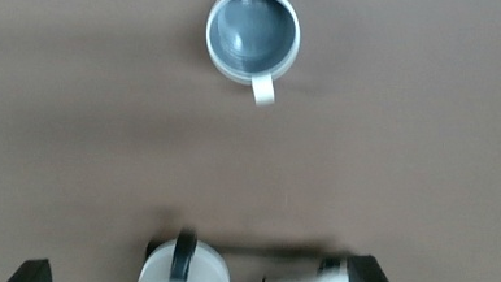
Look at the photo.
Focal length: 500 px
The horizontal and vertical correction to target the cup near <253, 35> is 34 mm right and 66 mm up.
